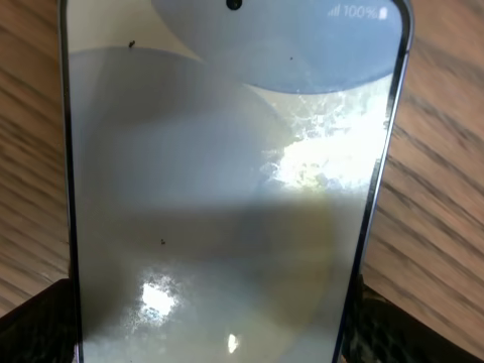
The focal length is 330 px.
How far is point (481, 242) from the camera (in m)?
0.092
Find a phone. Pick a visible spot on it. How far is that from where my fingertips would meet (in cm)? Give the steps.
Where the fingertips would meet: at (213, 298), depth ≈ 9.5 cm
Phone: at (232, 94), depth ≈ 7.1 cm
Forward = object depth - fingertip depth = 7.1 - 9.5 = -2.4 cm
Right of the fingertips ≈ 0.4 cm
Down from the fingertips ≈ -5.3 cm
Straight-line distance = sqrt(forward^2 + right^2 + down^2) = sqrt((-2.4)^2 + 0.4^2 + (-5.3)^2) = 5.8 cm
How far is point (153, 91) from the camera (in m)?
0.072
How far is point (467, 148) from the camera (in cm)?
8.5
